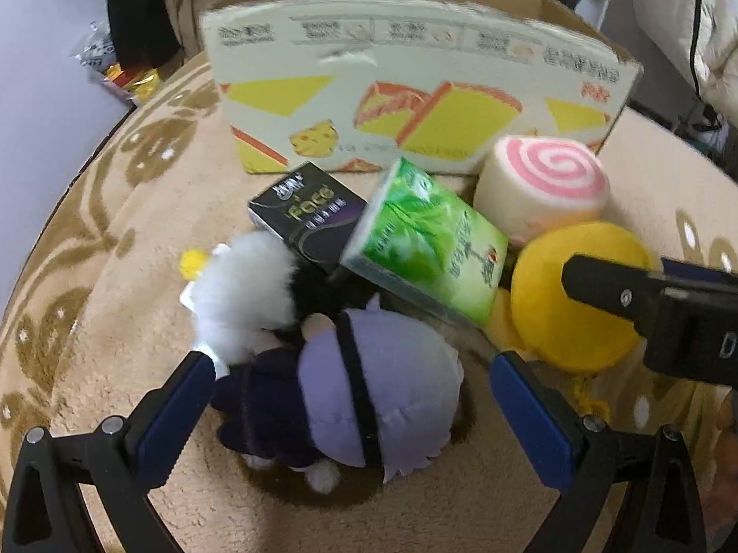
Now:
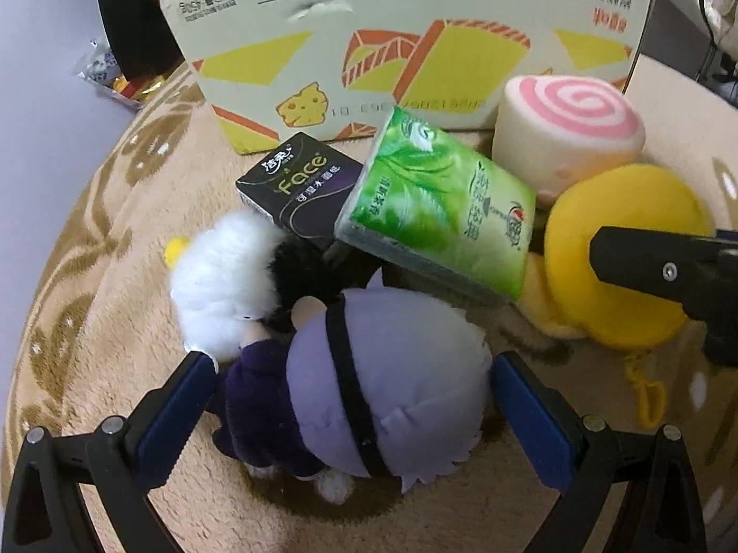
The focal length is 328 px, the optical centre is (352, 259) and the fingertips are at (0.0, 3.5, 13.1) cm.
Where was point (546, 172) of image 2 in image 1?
[518, 222]
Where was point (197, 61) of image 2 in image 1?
[225, 84]
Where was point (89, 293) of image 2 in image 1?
[83, 287]
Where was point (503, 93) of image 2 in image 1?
[492, 150]
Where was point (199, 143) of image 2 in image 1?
[206, 154]
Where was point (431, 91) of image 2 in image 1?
[429, 140]
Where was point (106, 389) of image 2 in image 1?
[102, 383]
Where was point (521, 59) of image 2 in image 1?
[512, 120]
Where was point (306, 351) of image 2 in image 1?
[318, 360]
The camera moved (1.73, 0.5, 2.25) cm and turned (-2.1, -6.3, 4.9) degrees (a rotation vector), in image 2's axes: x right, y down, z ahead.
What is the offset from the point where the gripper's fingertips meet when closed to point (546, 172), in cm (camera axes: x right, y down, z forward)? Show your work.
In image 1: (518, 222)
Lens distortion: too large to triangulate
Depth ≈ 11.9 cm
Right of the camera ≈ 8.3 cm
Down from the camera ≈ -3.7 cm
Offset = (right, down, depth) − fingertips = (8.3, -3.7, 11.9) − (0.0, 3.5, 13.1) = (8.3, -7.2, -1.2) cm
Is that point where the fingertips would close? no
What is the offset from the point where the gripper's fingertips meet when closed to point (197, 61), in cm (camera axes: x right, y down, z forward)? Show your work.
In image 1: (225, 84)
Lens distortion: too large to triangulate
Depth ≈ 12.2 cm
Right of the camera ≈ -7.4 cm
Down from the camera ≈ -9.5 cm
Offset = (right, down, depth) − fingertips = (-7.4, -9.5, 12.2) − (0.0, 3.5, 13.1) = (-7.4, -13.0, -0.9) cm
Is that point where the fingertips would close? no
